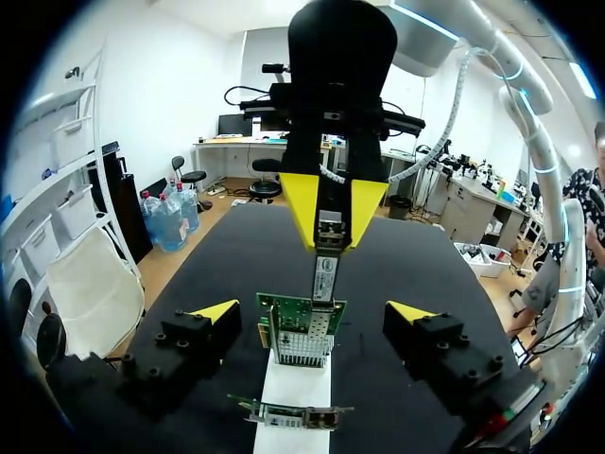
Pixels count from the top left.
How do the surface at (x=260, y=152) and the surface at (x=284, y=224) compare, which is closer to the camera?
[a] the surface at (x=284, y=224)
[b] the surface at (x=260, y=152)
Answer: a
I want to know how far the surface at (x=256, y=337) is from the camera.
[a] 37 cm
[b] 24 cm
Answer: b
Is the camera more than 94 cm away from the surface at (x=209, y=117)?
[a] No
[b] Yes
Answer: b
What's nearer the camera in this picture, the surface at (x=285, y=381) or the surface at (x=411, y=212)?
[a] the surface at (x=285, y=381)
[b] the surface at (x=411, y=212)
Answer: a
Measure the straight-line distance from the surface at (x=285, y=381) to the surface at (x=411, y=212).
[a] 266 cm
[b] 398 cm
Answer: a
How far from the surface at (x=284, y=224) is the surface at (x=209, y=117)?
[a] 61 cm
[b] 284 cm
[c] 132 cm
[d] 610 cm
Answer: b
Please give distance of the surface at (x=256, y=337) from the surface at (x=260, y=152).
[a] 444 cm
[b] 662 cm
[c] 297 cm
Answer: c
